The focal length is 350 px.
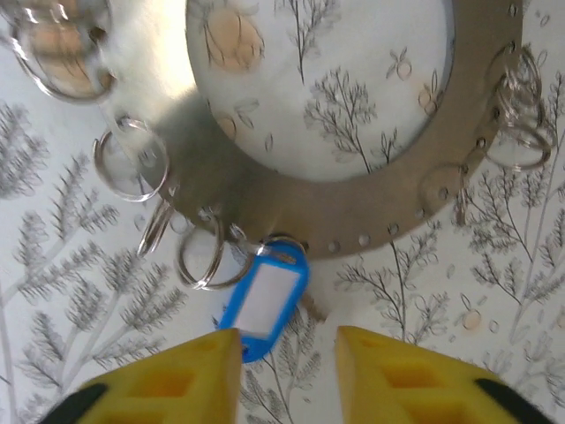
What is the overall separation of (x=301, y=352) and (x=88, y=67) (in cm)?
11.7

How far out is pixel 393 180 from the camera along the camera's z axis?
4.84 inches

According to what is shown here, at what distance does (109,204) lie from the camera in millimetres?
103

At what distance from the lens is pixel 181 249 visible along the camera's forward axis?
111mm

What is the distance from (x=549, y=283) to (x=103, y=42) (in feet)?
0.65

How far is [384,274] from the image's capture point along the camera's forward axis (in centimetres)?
13.2

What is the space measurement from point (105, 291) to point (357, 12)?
0.12 metres

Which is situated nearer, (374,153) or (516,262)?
(374,153)

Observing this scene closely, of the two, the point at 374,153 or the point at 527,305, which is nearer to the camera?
the point at 374,153

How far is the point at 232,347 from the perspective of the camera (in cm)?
8.0

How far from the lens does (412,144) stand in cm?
12.2

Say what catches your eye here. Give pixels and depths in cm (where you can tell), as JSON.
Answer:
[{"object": "flat grey metal keyring", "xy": [388, 216]}, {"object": "blue plastic-tagged key", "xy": [263, 301], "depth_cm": 11.0}]

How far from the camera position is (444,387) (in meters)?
0.06

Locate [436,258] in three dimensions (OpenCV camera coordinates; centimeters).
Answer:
(6.0, 1.9, 13.7)

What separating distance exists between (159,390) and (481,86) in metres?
0.14

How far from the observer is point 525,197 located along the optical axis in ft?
0.46

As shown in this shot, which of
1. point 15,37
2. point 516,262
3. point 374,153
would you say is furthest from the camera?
point 516,262

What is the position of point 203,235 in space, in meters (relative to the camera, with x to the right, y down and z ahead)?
(-0.026, 0.008, 0.112)
